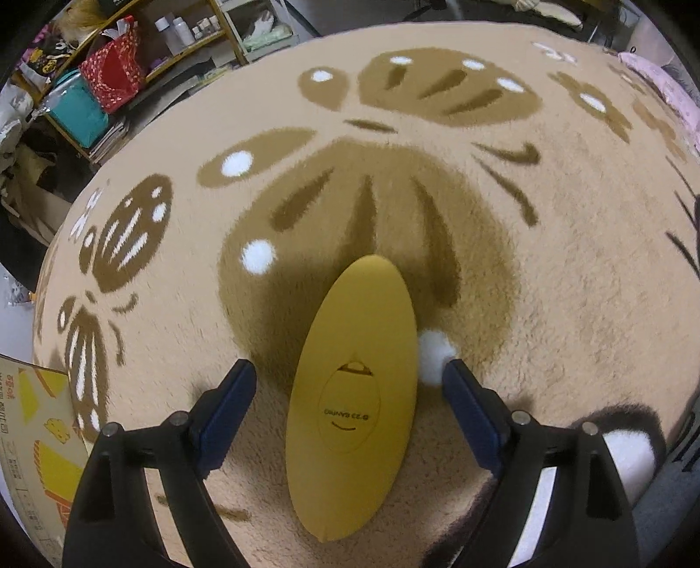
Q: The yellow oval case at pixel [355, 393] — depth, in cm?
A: approx. 11cm
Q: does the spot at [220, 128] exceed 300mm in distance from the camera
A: no
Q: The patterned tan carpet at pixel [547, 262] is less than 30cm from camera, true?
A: yes
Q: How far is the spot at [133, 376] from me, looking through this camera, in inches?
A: approx. 5in
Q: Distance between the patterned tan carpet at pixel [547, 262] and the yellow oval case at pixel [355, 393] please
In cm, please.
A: approx. 12cm
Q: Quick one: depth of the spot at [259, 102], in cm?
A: approx. 19cm
